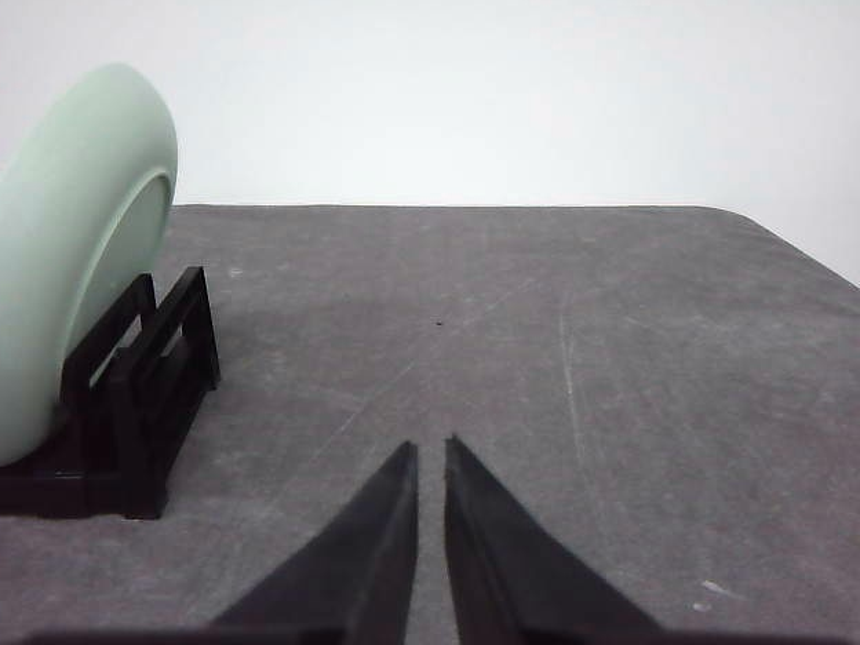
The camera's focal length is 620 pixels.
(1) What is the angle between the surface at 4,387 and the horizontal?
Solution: Approx. 75 degrees
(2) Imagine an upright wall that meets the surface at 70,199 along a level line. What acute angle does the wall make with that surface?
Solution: Approx. 7 degrees
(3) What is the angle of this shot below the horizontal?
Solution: Approx. 28 degrees
